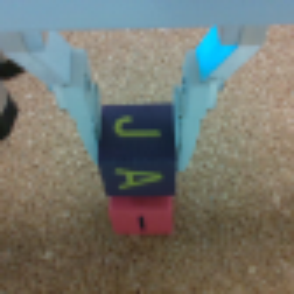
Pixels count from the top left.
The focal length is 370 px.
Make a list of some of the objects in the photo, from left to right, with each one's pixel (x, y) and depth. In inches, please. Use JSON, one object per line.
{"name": "black round object", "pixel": [8, 113], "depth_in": 10.3}
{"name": "red block", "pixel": [131, 215], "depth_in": 7.8}

